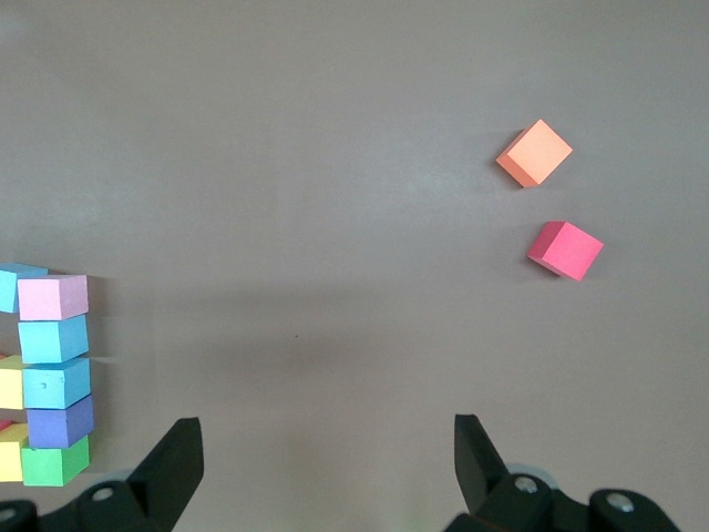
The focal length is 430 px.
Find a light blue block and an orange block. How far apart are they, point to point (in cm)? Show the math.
Light blue block: at (48, 343), depth ≈ 61.5 cm
Orange block: at (535, 154), depth ≈ 55.8 cm
Difference in the image plane ≈ 72.8 cm
Depth difference = 61.5 - 55.8 = 5.7 cm
Total distance = √(difference in the image plane² + depth difference²) = √(72.8² + 5.7²) = 73.0 cm
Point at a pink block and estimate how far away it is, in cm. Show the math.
Pixel: (565, 249)
Opposite edges: (539, 234), (590, 264)
Apparent span = √((590 - 539)² + (264 - 234)²) = 59 px
True span ≈ 7.7 cm
Distance from the camera = focal length · true span / apparent span = 430 · 7.7 / 59 = 56.1 cm
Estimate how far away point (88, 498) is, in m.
0.10
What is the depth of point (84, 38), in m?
0.62
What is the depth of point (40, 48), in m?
0.63
